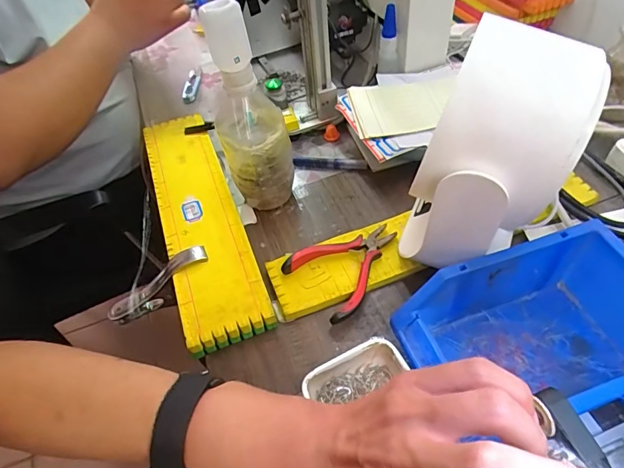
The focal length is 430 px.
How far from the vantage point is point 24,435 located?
272mm

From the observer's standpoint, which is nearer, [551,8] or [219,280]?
[219,280]

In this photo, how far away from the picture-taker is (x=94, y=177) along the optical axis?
26.44 inches

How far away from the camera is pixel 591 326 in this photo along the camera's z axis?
1.204 feet

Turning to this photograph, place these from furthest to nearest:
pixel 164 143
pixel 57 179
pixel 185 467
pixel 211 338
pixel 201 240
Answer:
pixel 57 179
pixel 164 143
pixel 201 240
pixel 211 338
pixel 185 467

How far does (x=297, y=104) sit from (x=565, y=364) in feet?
1.460

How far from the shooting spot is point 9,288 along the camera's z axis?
0.709m

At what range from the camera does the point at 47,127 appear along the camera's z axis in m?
0.490

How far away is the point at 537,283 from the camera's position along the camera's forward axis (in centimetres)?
37.9

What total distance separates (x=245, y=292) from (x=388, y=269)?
0.140 metres

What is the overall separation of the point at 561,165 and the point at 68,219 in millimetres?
634

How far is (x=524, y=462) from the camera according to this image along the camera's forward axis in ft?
0.446

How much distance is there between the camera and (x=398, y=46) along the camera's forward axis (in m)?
0.536

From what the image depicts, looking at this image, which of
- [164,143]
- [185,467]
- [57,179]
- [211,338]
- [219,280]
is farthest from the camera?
[57,179]

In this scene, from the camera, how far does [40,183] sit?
0.635m

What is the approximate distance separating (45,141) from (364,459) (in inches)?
19.53

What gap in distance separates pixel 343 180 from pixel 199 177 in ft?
0.564

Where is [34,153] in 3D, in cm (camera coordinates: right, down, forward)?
(-31.8, -9.3, 49.6)

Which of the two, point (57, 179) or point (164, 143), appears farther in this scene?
point (57, 179)

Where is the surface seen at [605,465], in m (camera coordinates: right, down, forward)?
(0.131, 0.103, 0.192)

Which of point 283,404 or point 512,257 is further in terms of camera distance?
point 512,257

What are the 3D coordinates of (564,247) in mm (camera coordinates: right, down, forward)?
(200, 11, 342)

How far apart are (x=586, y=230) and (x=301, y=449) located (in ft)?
0.898
